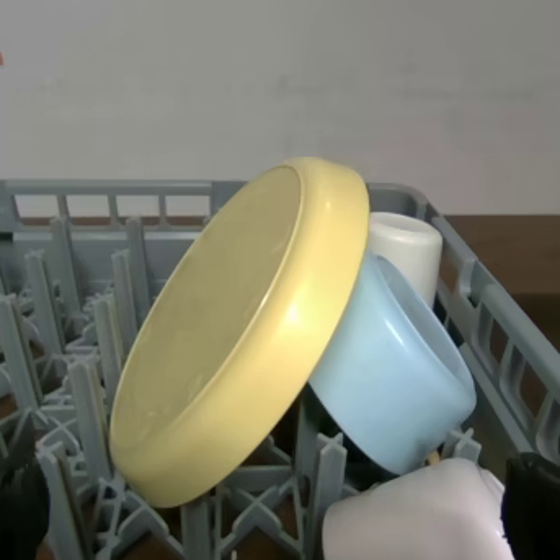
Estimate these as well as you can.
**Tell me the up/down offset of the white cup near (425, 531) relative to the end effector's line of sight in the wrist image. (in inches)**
2.3 in down.

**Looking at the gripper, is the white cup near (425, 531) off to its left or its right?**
Easy: right.

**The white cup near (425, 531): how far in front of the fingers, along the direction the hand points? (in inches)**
It's 1.5 in.

